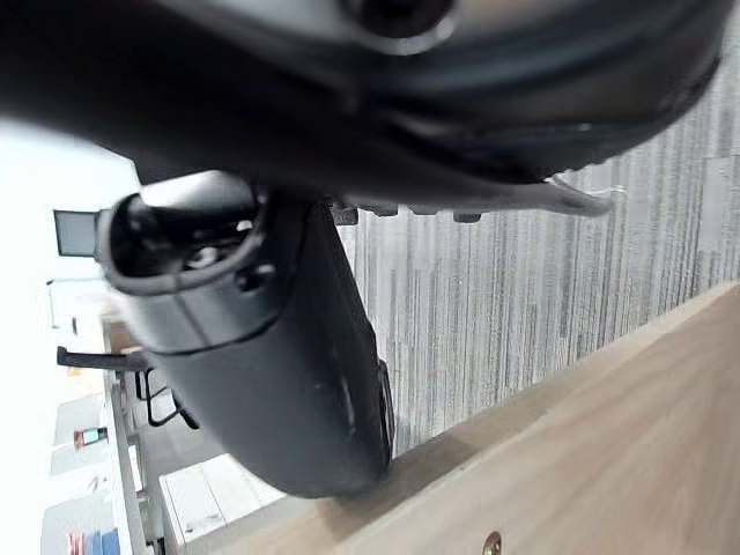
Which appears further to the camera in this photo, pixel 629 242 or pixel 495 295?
pixel 495 295

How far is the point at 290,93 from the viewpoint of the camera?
0.166 ft

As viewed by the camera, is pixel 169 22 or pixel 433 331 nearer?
pixel 169 22

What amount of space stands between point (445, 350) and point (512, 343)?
0.635ft

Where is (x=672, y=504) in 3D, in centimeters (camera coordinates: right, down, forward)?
(10.9, 8.1, 12.7)

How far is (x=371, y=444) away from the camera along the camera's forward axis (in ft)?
0.214

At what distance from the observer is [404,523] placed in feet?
0.292

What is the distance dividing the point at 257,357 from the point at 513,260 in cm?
80.2

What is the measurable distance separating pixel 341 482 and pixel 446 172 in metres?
0.061

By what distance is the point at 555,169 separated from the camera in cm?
7.7

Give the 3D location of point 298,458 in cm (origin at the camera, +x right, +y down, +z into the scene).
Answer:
(-1.3, 2.9, 6.0)

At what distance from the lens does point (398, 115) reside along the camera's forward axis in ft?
0.190

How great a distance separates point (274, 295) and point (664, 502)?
6.19 inches

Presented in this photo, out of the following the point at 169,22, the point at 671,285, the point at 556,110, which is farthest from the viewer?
the point at 671,285

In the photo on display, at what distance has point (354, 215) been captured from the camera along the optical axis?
0.088 m

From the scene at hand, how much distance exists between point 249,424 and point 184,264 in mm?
27

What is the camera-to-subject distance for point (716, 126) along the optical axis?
516 millimetres

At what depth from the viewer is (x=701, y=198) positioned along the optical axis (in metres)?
0.542

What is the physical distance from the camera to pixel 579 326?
692 millimetres

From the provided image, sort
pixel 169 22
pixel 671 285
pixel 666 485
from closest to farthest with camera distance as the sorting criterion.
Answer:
pixel 169 22, pixel 666 485, pixel 671 285

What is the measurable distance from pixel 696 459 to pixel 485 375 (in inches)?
29.00

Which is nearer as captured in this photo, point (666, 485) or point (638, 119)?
point (638, 119)

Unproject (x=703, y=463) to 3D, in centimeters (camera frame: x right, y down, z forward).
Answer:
(14.2, 7.7, 15.0)
